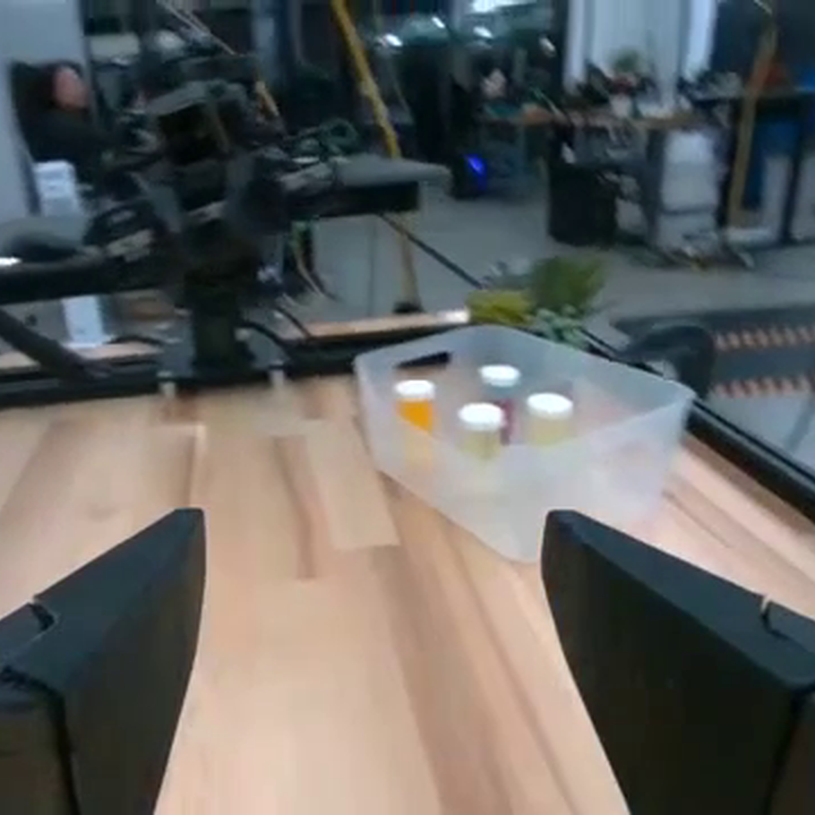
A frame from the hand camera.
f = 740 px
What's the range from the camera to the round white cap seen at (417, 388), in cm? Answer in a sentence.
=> The round white cap seen at (417, 388) lies at roughly 51.7cm from the camera.
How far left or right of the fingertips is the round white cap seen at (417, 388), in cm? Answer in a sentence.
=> The lateral shift required before the jaws line up with the round white cap seen at (417, 388) is 6.1cm to the right.
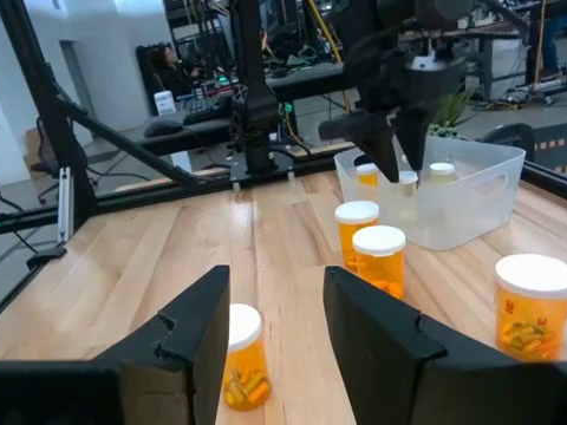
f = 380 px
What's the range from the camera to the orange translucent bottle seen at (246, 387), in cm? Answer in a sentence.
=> The orange translucent bottle seen at (246, 387) lies at roughly 27.4cm from the camera.
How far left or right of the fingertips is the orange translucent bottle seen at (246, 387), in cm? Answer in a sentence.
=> The lateral shift required before the jaws line up with the orange translucent bottle seen at (246, 387) is 1.0cm to the left.
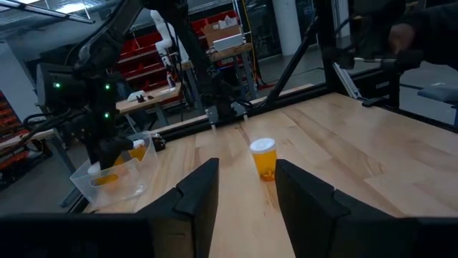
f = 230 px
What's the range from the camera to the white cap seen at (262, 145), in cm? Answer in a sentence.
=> The white cap seen at (262, 145) lies at roughly 40.0cm from the camera.
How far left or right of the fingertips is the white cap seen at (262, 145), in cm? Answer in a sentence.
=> The lateral shift required before the jaws line up with the white cap seen at (262, 145) is 4.4cm to the right.
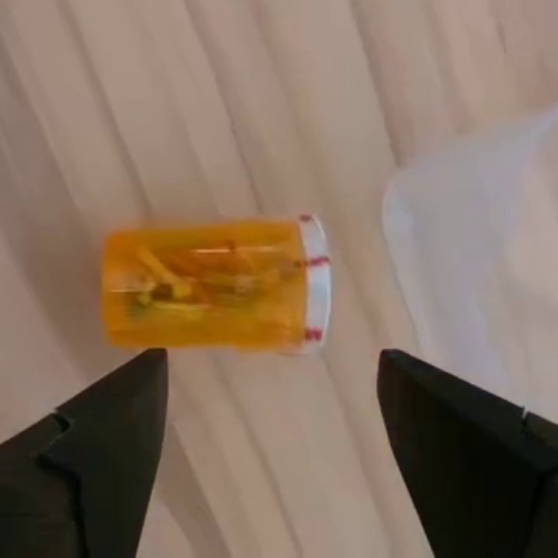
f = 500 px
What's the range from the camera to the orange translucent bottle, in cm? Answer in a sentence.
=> The orange translucent bottle lies at roughly 14.9cm from the camera.
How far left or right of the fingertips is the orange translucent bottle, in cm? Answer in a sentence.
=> The lateral shift required before the jaws line up with the orange translucent bottle is 1.6cm to the left.
